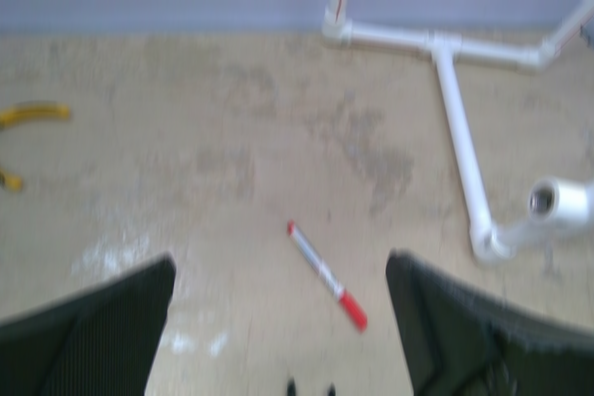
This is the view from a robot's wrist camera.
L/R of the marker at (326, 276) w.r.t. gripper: right
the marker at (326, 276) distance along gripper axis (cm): 12.2
